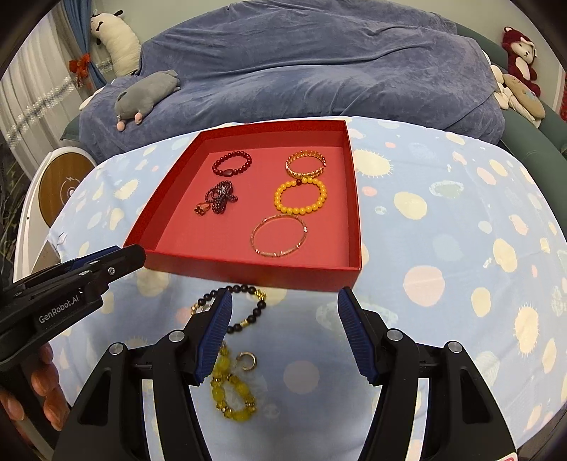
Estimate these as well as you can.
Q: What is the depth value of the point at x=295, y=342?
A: About 17.5 centimetres.
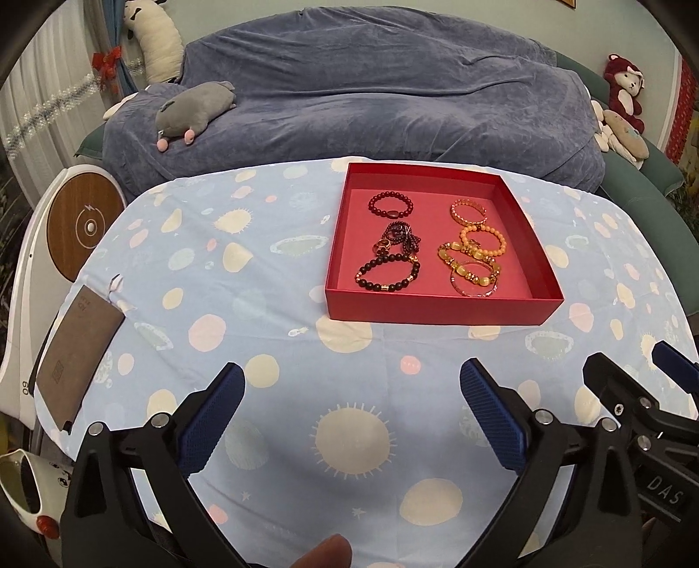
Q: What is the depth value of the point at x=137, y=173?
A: About 80.2 centimetres.
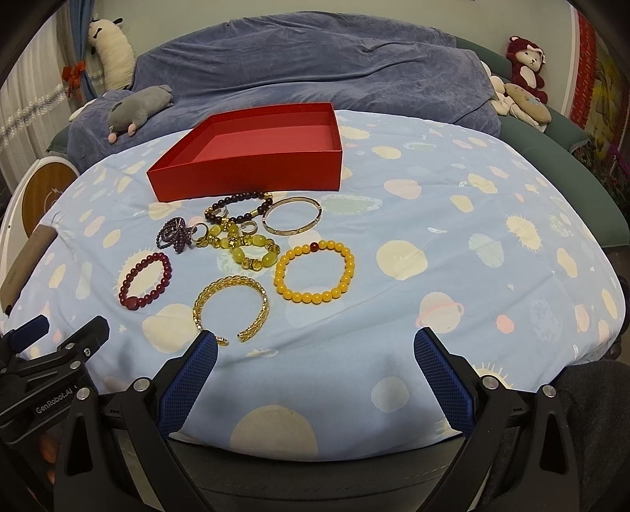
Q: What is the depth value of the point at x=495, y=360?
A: About 13.6 centimetres.
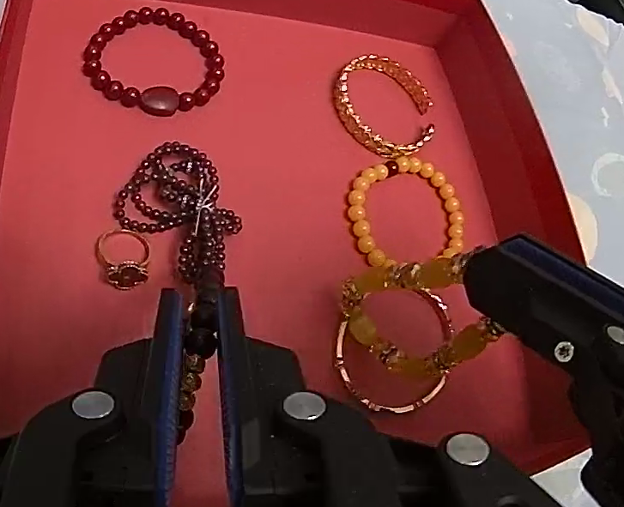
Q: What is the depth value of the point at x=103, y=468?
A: About 7.2 centimetres.
